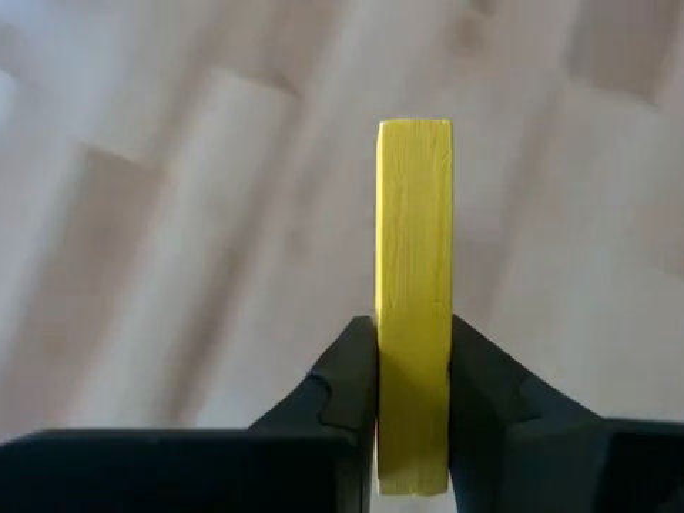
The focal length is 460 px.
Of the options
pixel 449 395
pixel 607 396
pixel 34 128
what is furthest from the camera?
pixel 34 128

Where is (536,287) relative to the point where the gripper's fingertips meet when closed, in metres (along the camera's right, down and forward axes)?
(0.061, -0.008, 0.070)

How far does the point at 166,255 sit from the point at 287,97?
8.4cm

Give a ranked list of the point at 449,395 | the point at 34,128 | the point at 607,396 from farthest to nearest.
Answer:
the point at 34,128, the point at 607,396, the point at 449,395

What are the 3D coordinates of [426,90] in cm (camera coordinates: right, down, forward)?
(3.5, -6.9, 19.0)

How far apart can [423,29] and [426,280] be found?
14.9cm

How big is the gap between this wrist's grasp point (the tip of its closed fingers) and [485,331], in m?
0.082

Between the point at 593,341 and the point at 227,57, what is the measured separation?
0.626ft

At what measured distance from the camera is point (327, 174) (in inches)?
7.54

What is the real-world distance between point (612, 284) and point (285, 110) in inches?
5.90

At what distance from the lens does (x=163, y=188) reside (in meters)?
0.199

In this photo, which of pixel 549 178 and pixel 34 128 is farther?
pixel 34 128

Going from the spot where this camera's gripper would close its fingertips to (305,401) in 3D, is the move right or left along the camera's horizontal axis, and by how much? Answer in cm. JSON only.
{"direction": "left", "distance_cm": 2.1}

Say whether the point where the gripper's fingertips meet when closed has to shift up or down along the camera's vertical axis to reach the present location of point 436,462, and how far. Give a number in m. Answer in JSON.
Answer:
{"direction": "down", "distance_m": 0.017}

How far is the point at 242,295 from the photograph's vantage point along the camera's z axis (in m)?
0.191

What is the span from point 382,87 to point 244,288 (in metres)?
0.101

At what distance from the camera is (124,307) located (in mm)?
196

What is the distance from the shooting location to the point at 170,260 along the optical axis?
196mm

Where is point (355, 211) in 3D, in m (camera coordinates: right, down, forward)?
(0.006, -0.018, 0.189)

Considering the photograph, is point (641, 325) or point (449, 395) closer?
point (449, 395)

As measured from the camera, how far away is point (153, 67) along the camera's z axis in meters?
0.204

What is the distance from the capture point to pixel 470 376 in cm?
7.4

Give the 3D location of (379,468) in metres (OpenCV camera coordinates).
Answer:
(0.007, 0.039, 0.083)

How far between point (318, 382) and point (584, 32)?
19.0cm

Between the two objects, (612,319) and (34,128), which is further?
(34,128)

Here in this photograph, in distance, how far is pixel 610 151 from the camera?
180mm

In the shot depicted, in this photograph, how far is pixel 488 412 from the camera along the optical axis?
65 mm
